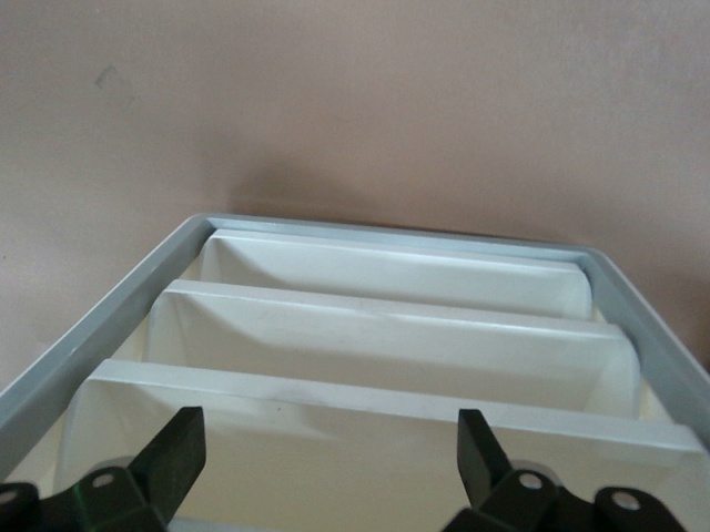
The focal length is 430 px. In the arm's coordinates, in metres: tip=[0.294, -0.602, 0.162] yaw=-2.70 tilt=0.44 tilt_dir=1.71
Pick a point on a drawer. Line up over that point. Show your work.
Drawer: pixel (334, 437)
Where the gripper would land: (334, 419)
Gap right in the image ≈ 0.000 m
Gap up in the image ≈ -0.010 m
Image right, in the arm's axes = (cos(yaw), sin(yaw)) = (cos(-2.70), sin(-2.70)) = (-0.904, -0.427)
Image up, in the arm's axes = (-sin(yaw), cos(yaw)) = (0.427, -0.904)
Move = gap right * image right + gap up * image up = 0.000 * (-0.904, -0.427) + (-0.010) * (0.427, -0.904) = (-0.004, 0.009) m
New position = tip + move = (0.294, -0.602) + (-0.004, 0.009) = (0.290, -0.593) m
Length of the move = sqrt((-0.004)^2 + 0.009^2) = 0.010 m
Lined up to begin with (within 0.02 m)? 0.010 < 0.02, so yes
